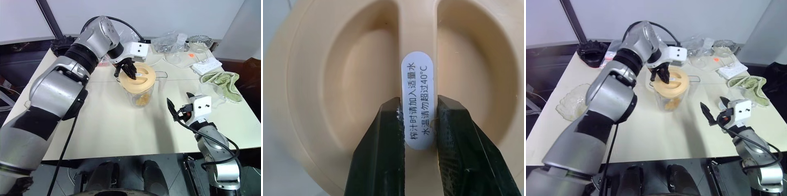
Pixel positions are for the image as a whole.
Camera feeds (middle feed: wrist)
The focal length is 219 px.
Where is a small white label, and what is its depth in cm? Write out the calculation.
Position in the image: (418, 99)
Opposite edges: (417, 51), (419, 149)
Size in the image = sqrt((419 - 417)^2 + (149 - 51)^2) = 98 px
True size: about 4.0 cm
Depth = focal length * true size / size in the image = 219 * 4.0 / 98 = 8.9 cm
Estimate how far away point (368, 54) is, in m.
0.110
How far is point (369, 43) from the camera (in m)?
0.110
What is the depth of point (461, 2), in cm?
9.4
